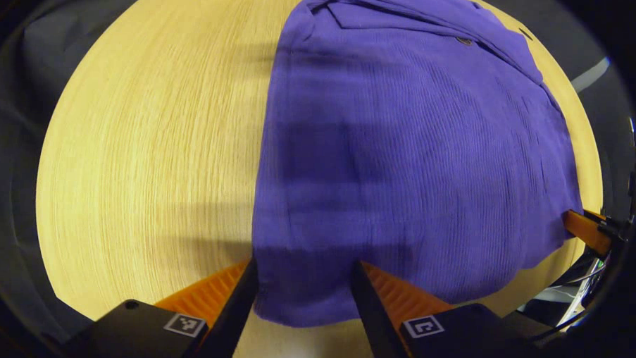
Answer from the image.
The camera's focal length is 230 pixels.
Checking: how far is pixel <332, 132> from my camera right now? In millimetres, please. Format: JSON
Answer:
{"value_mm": 156}
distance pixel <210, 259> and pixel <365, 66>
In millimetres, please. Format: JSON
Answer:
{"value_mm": 209}
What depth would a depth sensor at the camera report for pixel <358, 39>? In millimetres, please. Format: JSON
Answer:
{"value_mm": 170}
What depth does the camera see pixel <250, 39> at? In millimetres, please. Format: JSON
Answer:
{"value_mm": 173}
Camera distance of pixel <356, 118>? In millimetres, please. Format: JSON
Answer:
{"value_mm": 157}
